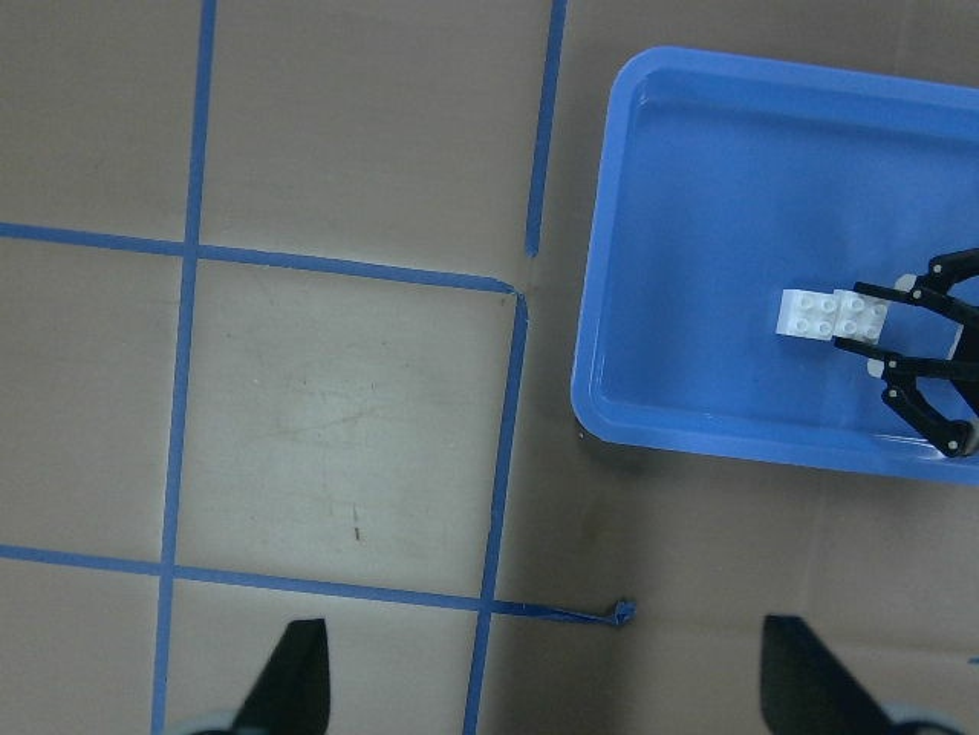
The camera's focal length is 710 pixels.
Expressed in the hand's own frame, the displacement to the blocks near column 831, row 314 is 8.7 inches to the right, 2.4 inches up and 13.3 inches forward.
The left/right displacement of the tray near column 690, row 231 relative to the tool tip is 5.0 inches to the right.
In the camera picture, the jaws need to travel toward the tray near column 690, row 231 by going up.
Ignoring sideways offset, the tray near column 690, row 231 is ahead of the fingertips along the gripper's pointing direction by 14.1 inches.
